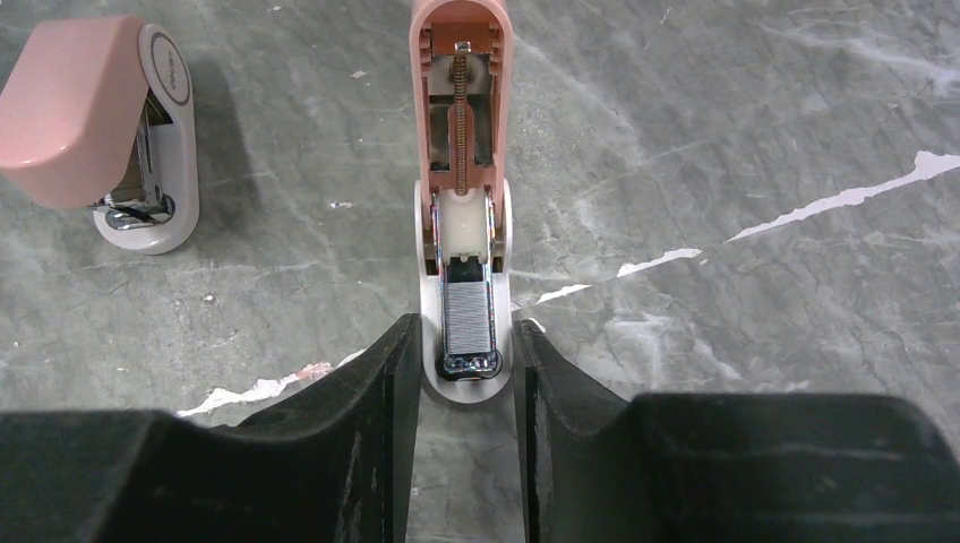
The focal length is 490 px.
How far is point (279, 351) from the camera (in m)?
0.150
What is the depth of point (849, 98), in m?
0.183
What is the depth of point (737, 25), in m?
0.185
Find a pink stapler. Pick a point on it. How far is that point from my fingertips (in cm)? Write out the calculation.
Where the fingertips would meet: at (469, 331), depth ≈ 14.9 cm
Pink stapler: at (461, 33), depth ≈ 10.6 cm
Ahead = object depth − fingertip depth = 10.6 − 14.9 = -4.3 cm
Right of the fingertips ≈ 0.0 cm
Down from the fingertips ≈ -7.0 cm
Straight-line distance = √(ahead² + right² + down²) = √((-4.3)² + 0.0² + (-7.0)²) = 8.2 cm
